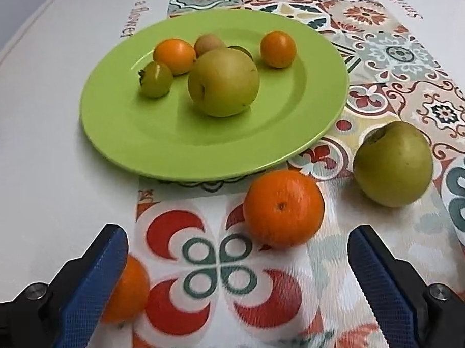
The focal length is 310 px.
Q1. Measure the straight-line distance from the small orange seen at (x=285, y=208) to the plate seen at (x=160, y=139). Answer in mm.
A1. 108 mm

Q2. would the small orange seen at (x=285, y=208) be more than 20 mm across
A2. Yes

Q3. I want to know how far the small orange seen at (x=285, y=208) is from the camera. Answer in mm.
A3. 148 mm

